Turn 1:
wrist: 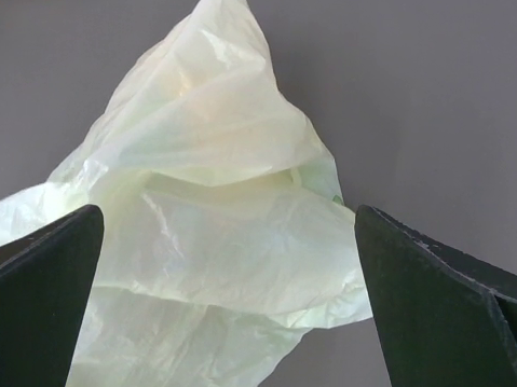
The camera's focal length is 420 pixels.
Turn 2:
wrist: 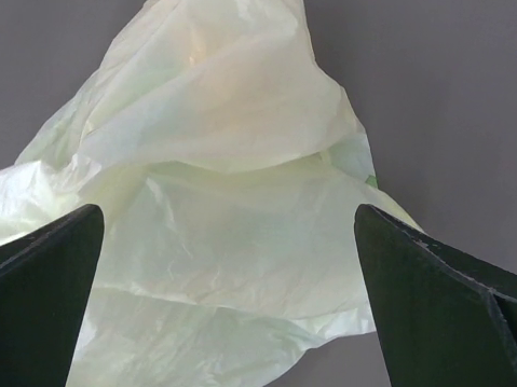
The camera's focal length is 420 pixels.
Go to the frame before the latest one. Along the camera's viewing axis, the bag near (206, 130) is 24.5 cm out.
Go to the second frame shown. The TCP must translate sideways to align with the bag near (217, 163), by 0.7 cm to the left.
